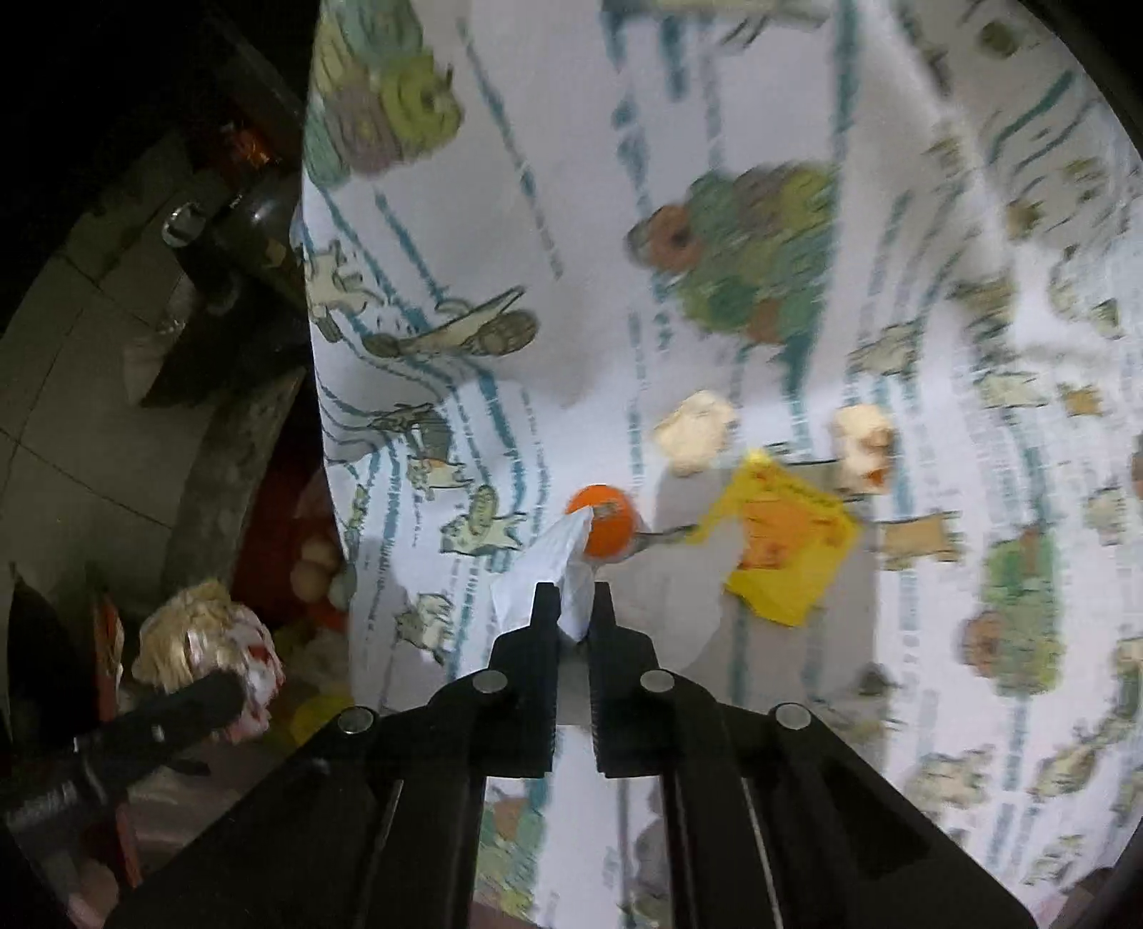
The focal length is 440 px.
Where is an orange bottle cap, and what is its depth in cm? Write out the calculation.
Position in the image: (608, 522)
Opposite edges: (587, 486), (623, 555)
Size in the image = sqrt((623 - 587)^2 + (555 - 486)^2) = 78 px
True size ≈ 3.0 cm
Depth = focal length * true size / size in the image = 440 * 3.0 / 78 = 16.9 cm
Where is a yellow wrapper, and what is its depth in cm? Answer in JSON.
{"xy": [790, 551], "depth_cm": 14.1}
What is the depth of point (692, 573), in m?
0.15
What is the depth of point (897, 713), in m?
0.10
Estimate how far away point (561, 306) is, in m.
0.13
